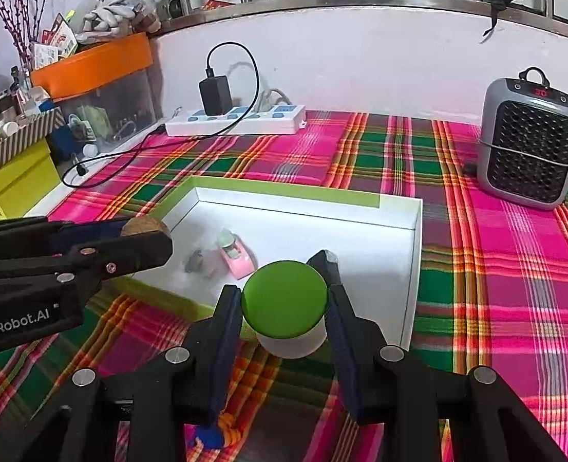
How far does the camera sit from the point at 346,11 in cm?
42.7

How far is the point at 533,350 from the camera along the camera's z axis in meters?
0.16

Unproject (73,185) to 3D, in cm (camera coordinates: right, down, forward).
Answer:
(-37.2, -7.6, 46.4)

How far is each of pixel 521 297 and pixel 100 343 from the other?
0.34m

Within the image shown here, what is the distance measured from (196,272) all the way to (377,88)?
43.7cm

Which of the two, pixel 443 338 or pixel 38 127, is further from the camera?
pixel 38 127

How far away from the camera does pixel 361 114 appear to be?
1.715 feet

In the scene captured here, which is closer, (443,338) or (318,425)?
(318,425)

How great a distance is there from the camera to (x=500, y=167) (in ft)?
0.89

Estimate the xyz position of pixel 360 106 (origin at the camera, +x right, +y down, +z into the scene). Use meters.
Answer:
(0.139, -0.224, 0.528)

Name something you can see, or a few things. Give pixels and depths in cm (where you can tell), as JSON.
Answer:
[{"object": "yellow box", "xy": [10, 183], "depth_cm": 37.8}, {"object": "small white jar", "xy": [292, 341]}, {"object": "green lid", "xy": [285, 300], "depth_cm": 11.8}, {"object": "orange bin", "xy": [97, 62], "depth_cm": 43.8}]

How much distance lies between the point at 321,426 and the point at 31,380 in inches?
9.47

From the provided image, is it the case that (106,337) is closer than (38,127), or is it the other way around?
(106,337)

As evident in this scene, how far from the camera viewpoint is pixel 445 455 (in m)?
0.13

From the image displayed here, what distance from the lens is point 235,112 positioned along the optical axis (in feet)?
1.74

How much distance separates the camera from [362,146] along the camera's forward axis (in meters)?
0.43

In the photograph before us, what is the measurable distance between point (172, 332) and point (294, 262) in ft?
0.47

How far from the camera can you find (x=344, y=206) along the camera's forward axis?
28.7 cm
